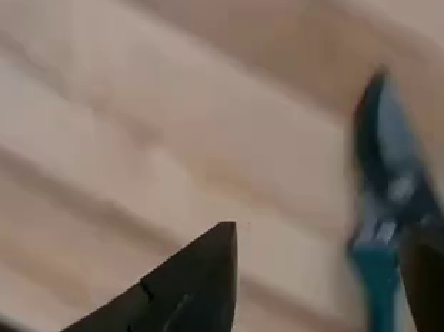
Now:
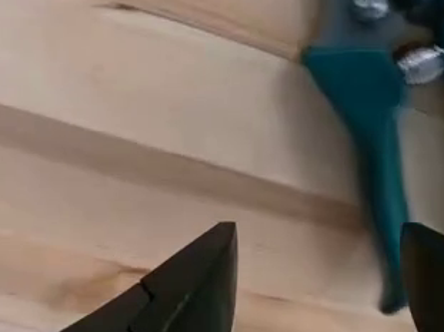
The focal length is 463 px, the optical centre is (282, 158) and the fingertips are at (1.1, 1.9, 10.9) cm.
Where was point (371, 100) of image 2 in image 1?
[383, 278]
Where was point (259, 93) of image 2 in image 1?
[317, 259]
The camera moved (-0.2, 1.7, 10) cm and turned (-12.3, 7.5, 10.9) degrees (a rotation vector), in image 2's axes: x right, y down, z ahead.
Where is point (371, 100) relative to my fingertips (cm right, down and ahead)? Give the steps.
In image 1: (383, 278)
Lens distortion: small
Without the rotation = (383, 278) rotated by (12.3, -7.5, -10.9) degrees = (330, 161)
Disparity in y = 161 - 100 = 61 px
Pixels from centre = 161 - 158 = 3 px
Depth = (focal length * move down - pixels from centre * move ahead) / disparity = (463 * 1.7 - 3 * 10) / 61 = (787.1 - 30) / 61 = 757.1 / 61 = 12.4 cm
Right of the camera = (x - centre x) * depth / focal length = (371 - 282) * 12.4 / 463 = 2.4 cm
Down from the camera = (y - centre y) * depth / focal length = (100 - 158) * 12.4 / 463 = -1.6 cm
Offset = (right, down, depth) - fingertips = (2.4, -1.6, 12.4) - (1.1, 1.9, 10.9) = (1.3, -3.5, 1.5) cm
Between the fingers? no
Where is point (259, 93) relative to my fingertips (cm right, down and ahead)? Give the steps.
In image 1: (317, 259)
Lens distortion: small
Without the rotation = (317, 259) rotated by (12.3, -7.5, -10.9) degrees = (265, 156)
Disparity in y = 156 - 93 = 63 px
Pixels from centre = 156 - 158 = -2 px
Depth = (focal length * move down - pixels from centre * move ahead) / disparity = (463 * 1.7 - (-2) * 10) / 63 = (787.1 - (-20)) / 63 = 807.1 / 63 = 12.8 cm
Right of the camera = (x - centre x) * depth / focal length = (259 - 282) * 12.8 / 463 = -0.6 cm
Down from the camera = (y - centre y) * depth / focal length = (93 - 158) * 12.8 / 463 = -1.8 cm
Offset = (right, down, depth) - fingertips = (-0.6, -1.8, 12.8) - (1.1, 1.9, 10.9) = (-1.7, -3.7, 1.9) cm
Between the fingers? no
